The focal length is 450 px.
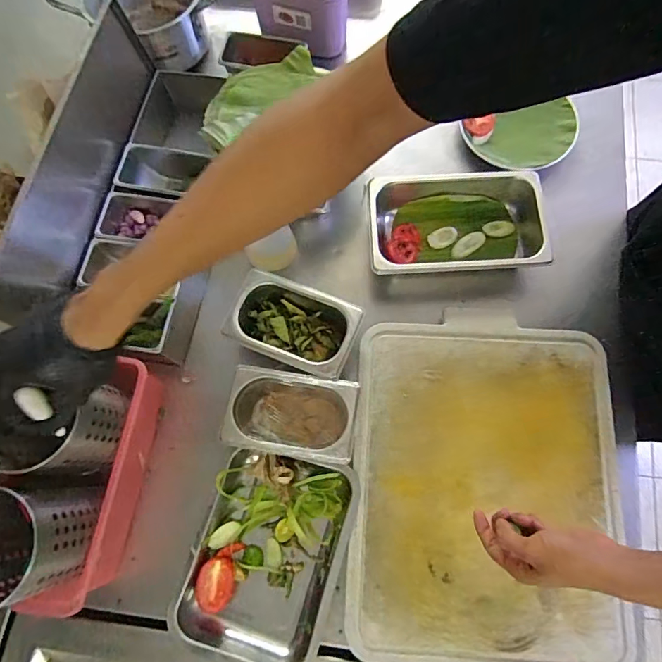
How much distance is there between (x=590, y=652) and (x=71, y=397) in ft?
2.174

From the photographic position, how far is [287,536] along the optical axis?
58.8 centimetres

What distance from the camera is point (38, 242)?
665 mm

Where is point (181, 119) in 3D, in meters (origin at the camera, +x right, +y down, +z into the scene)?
(-0.262, -0.374, 0.826)

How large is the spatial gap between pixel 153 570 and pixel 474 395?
19.26 inches

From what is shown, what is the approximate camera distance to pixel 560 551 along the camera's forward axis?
42.2 centimetres

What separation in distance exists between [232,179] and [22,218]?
464 millimetres

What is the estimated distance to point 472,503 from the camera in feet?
1.851

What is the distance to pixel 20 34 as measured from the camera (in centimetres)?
111.4

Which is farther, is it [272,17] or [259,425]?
[272,17]

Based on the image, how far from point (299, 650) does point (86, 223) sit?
0.644 metres

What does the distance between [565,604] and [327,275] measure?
556 mm

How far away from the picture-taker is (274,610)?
57.5cm

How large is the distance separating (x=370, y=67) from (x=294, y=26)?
0.573 m

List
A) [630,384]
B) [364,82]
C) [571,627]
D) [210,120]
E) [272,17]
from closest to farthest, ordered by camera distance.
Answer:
[364,82] < [571,627] < [630,384] < [210,120] < [272,17]

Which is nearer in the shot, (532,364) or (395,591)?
(395,591)

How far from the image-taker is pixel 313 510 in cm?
60.4

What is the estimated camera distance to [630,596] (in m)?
0.388

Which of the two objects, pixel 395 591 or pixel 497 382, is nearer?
pixel 395 591

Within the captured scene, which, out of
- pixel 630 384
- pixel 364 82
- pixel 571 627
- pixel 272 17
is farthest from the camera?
pixel 272 17

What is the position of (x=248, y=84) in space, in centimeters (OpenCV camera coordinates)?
(-12.4, -37.6, 70.6)

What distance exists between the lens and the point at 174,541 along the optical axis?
63.4 centimetres

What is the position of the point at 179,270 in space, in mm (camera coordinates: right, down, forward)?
(-121, -48, 373)
